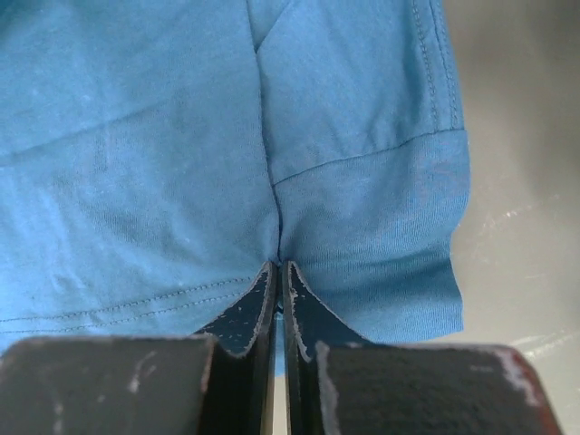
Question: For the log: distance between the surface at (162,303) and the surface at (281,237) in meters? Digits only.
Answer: 0.063

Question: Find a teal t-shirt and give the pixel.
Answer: (181,136)

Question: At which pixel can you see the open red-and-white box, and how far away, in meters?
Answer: No open red-and-white box in this image

